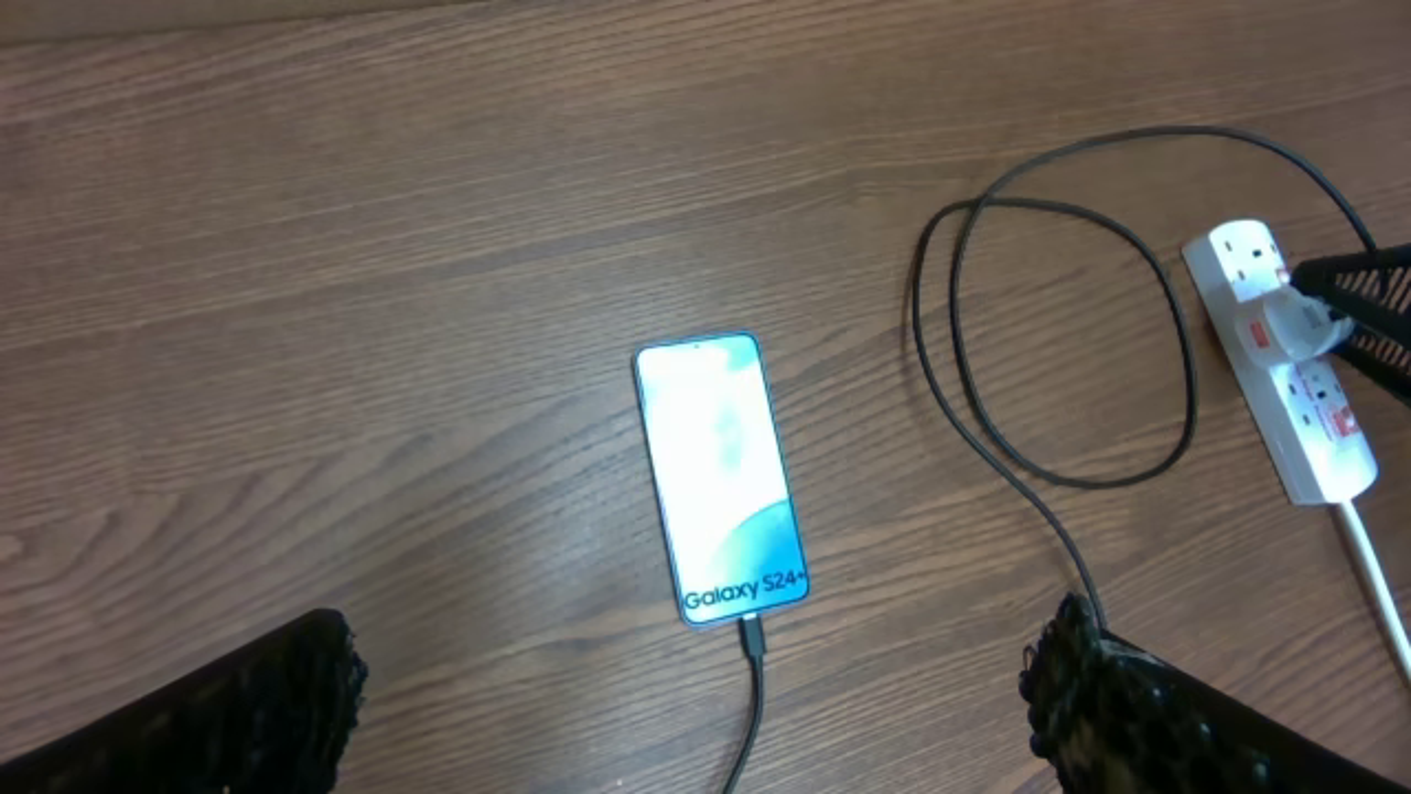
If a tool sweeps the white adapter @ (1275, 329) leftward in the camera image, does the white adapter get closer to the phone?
yes
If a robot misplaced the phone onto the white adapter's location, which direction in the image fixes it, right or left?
left
